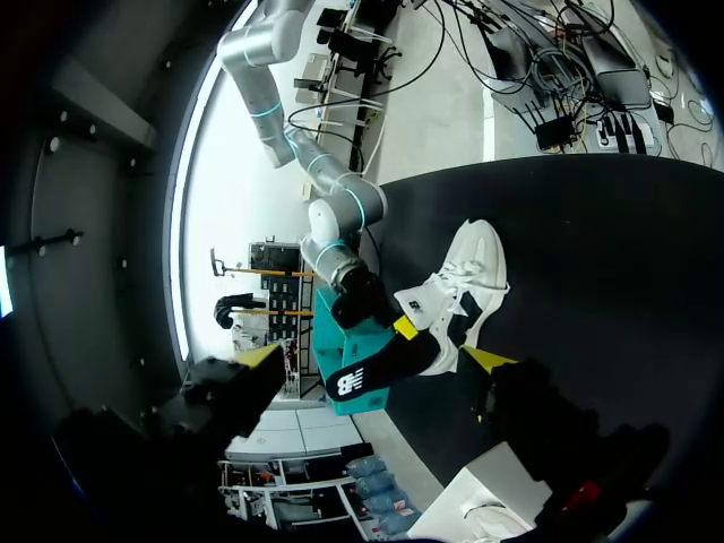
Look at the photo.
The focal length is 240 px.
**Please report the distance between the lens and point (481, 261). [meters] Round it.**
About 0.32 m

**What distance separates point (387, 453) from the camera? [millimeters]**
About 2024 mm

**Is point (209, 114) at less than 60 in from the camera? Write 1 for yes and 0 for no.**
0

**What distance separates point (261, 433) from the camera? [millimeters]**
About 2338 mm

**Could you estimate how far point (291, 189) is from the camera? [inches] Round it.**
About 118 in

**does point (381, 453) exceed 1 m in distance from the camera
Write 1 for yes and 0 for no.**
1

